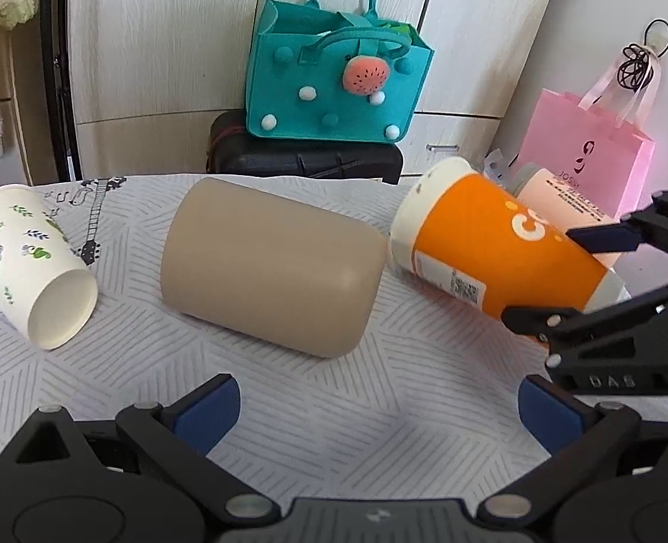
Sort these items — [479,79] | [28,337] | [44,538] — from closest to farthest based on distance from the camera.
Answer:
[44,538]
[28,337]
[479,79]

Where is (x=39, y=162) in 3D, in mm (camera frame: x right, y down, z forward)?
(-730, -265, 887)

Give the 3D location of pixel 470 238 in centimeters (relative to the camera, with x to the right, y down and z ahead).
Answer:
(7.7, -1.9, 24.3)

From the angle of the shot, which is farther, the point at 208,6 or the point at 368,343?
the point at 208,6

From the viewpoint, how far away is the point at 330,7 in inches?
28.98

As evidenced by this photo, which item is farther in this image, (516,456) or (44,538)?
(516,456)

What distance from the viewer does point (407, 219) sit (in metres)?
0.266

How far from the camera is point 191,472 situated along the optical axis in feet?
0.230

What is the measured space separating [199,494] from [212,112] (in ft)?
2.865

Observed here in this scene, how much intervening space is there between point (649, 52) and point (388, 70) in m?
0.542

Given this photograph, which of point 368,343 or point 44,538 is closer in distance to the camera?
point 44,538

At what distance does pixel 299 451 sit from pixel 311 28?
2.299 ft

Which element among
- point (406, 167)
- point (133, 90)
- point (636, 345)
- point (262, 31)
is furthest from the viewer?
point (406, 167)

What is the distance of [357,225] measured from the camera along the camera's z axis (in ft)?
0.751

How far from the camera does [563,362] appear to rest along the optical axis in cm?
16.2

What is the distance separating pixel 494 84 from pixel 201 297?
1050 millimetres

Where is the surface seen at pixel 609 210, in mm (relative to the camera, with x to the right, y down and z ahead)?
(529, -120, 730)

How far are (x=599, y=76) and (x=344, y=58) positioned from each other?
1.991 ft

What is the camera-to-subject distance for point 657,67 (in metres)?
0.626

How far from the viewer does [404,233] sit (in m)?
0.270

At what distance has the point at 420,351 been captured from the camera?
263 mm

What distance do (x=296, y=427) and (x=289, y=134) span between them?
23.92 inches

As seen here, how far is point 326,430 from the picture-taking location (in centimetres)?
21.5
